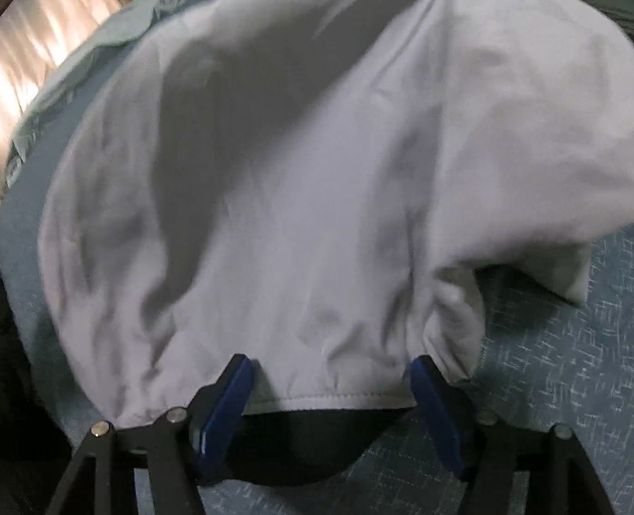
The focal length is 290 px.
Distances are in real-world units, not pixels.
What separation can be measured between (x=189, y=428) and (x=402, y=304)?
8.6 centimetres

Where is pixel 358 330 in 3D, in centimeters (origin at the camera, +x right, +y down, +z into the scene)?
(1.5, 2.7, 10.2)

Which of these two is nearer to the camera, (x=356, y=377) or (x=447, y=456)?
(x=447, y=456)

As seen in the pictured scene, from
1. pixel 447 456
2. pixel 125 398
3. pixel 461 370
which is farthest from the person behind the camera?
pixel 125 398

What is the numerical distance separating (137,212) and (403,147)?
126 millimetres

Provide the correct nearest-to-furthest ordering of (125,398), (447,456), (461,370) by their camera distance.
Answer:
(447,456), (461,370), (125,398)

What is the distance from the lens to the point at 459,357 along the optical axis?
3.80 inches

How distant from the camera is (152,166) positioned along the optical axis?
12.0 centimetres

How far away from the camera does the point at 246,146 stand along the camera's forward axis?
13.0 cm

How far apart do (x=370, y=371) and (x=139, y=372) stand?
0.396ft

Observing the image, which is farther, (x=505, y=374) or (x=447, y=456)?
(x=505, y=374)

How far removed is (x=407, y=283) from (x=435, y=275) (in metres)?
0.01

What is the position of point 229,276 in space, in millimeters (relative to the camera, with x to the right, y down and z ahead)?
(-40, 8, 126)

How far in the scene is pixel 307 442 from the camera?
4.24 inches

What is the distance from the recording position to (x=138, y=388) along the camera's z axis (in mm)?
119

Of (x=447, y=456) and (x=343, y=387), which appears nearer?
(x=447, y=456)

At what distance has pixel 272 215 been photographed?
0.413 feet

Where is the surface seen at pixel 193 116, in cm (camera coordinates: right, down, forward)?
(-6.2, -7.3, 12.2)

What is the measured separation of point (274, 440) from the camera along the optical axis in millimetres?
109

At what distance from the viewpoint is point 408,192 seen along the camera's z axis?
10.2 cm

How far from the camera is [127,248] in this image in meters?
0.13

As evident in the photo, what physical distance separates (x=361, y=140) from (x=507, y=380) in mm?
130
